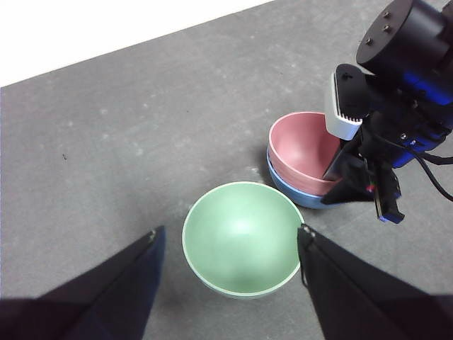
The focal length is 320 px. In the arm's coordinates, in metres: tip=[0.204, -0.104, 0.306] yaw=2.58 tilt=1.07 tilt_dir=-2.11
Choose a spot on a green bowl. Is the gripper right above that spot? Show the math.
Green bowl: at (241, 239)
Spot straight below the gripper: below the picture
Offset right in the picture ≈ 0.000 m
Offset up in the picture ≈ 0.155 m
Picture right, in the arm's axes = (cos(yaw), sin(yaw)) = (cos(2.58), sin(2.58)) = (-0.846, 0.533)
Picture up, in the arm's axes = (-sin(yaw), cos(yaw)) = (-0.533, -0.846)
Move = offset right · picture right + offset up · picture up = 0.000 · (-0.846, 0.533) + 0.155 · (-0.533, -0.846) = (-0.083, -0.131) m
Goal = tip + move = (0.204, -0.104) + (-0.083, -0.131) = (0.121, -0.235) m
Distance to move = √((-0.083)² + (-0.131)²) = 0.155 m
Lined up (within 0.02 m)? 0.155 ≥ 0.02, so no
